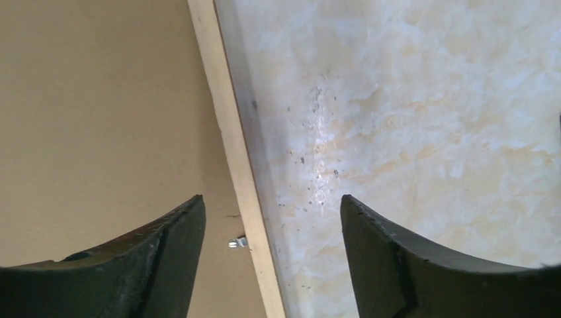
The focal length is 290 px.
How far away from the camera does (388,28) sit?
0.677 feet

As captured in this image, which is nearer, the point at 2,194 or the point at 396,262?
the point at 396,262

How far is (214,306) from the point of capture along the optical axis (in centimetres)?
25.0

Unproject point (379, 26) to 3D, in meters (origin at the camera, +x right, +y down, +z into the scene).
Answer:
(0.071, -0.097, 0.205)

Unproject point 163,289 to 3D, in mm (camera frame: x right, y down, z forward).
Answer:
(-38, 41, 91)

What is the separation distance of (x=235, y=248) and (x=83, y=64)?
173 mm

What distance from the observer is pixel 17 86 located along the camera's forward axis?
19.0 centimetres

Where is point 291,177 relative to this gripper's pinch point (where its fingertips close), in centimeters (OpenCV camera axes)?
(1.2, -0.8, 7.8)

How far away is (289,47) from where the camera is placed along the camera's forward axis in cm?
20.3

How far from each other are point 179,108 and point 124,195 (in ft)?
0.264

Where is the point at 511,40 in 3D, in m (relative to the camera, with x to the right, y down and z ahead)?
(0.178, -0.093, 0.218)

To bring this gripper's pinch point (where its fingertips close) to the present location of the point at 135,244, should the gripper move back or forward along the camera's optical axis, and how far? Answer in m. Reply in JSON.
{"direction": "back", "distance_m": 0.067}

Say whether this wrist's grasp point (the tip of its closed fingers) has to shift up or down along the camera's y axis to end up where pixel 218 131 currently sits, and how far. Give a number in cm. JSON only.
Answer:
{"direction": "up", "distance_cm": 4.2}

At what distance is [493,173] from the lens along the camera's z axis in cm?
24.5

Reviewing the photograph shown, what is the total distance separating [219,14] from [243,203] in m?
0.137

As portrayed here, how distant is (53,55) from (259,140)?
148 mm

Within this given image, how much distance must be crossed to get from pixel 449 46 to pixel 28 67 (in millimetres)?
297

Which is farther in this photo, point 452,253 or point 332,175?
point 332,175

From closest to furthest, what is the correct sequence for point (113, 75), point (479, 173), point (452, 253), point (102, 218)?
point (452, 253) → point (113, 75) → point (102, 218) → point (479, 173)

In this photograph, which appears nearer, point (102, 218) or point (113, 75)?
point (113, 75)

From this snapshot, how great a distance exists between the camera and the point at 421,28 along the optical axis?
20.9cm

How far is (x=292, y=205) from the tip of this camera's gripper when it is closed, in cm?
8.7

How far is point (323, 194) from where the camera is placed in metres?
0.234

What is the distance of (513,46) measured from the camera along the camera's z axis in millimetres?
219

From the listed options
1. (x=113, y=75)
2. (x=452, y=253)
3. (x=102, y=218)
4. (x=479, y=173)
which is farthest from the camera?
(x=479, y=173)

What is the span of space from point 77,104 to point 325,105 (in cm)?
17.6

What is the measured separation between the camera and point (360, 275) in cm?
11.4
